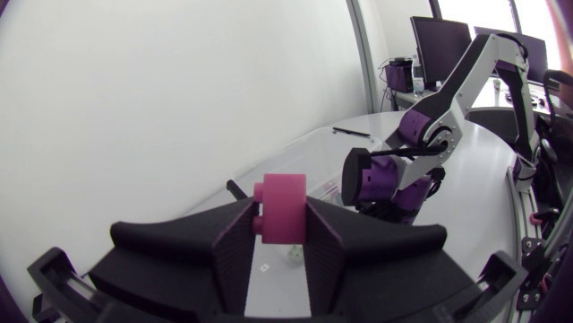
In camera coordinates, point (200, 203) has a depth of 65.8 centimeters.
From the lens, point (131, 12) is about 39.7 centimeters away.
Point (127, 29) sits 40.8 centimeters from the camera.
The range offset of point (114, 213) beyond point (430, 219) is 11.3 centimeters.
